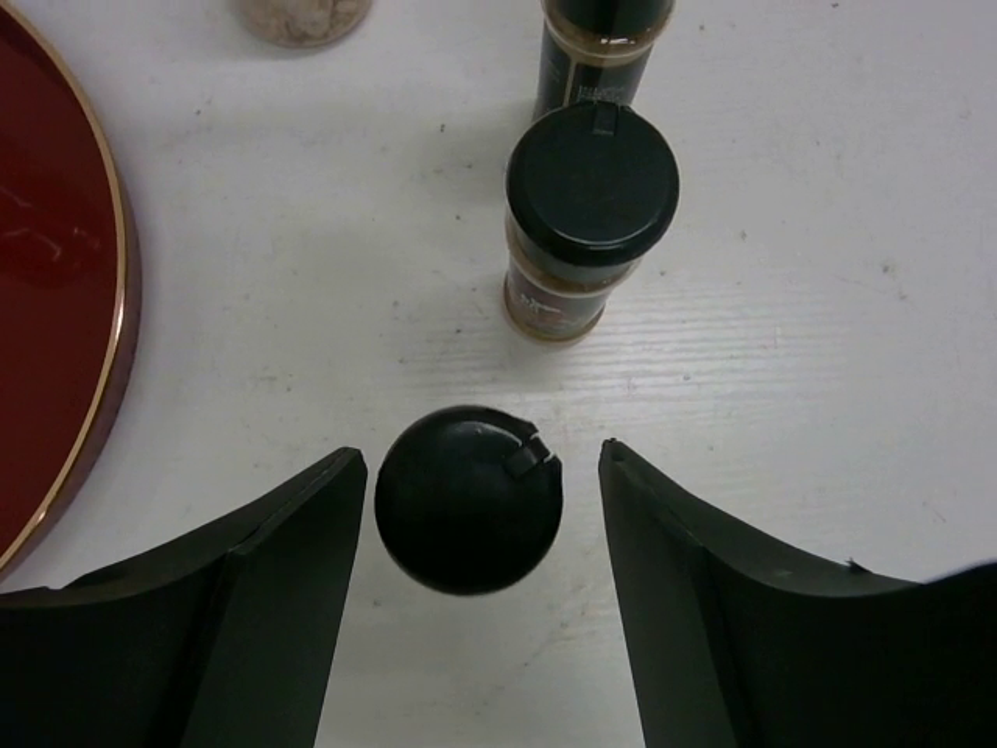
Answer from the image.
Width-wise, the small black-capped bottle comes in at 4.0 centimeters.
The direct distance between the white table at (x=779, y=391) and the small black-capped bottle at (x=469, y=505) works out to 16.3 centimeters.
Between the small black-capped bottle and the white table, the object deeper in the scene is the white table.
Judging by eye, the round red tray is 23.5 centimeters from the camera.
